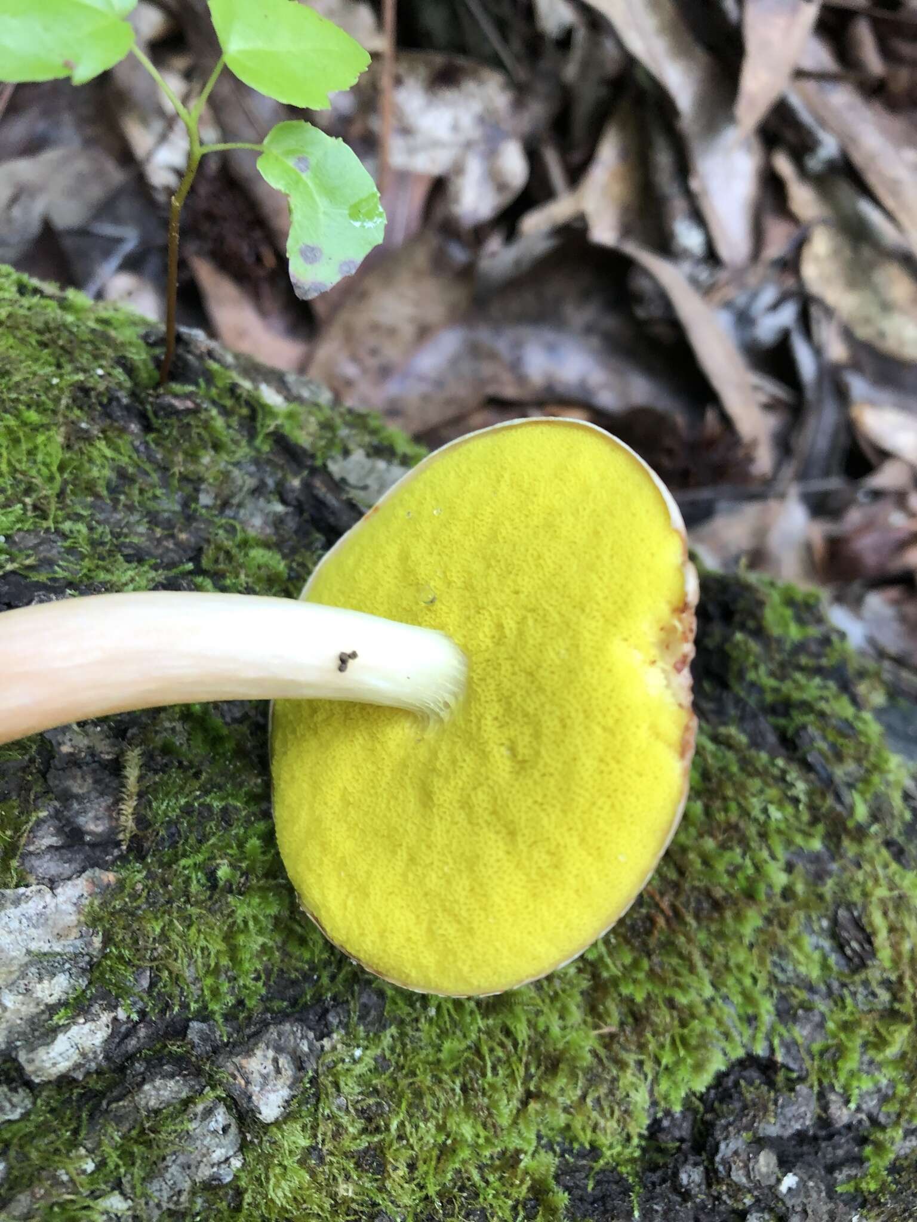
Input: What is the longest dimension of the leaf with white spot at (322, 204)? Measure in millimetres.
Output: 26 mm
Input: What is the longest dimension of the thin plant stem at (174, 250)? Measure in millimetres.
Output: 43 mm
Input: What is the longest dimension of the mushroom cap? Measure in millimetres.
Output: 94 mm
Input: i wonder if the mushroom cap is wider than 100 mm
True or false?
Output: false
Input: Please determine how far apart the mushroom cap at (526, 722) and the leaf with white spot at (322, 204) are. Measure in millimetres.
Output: 88 mm
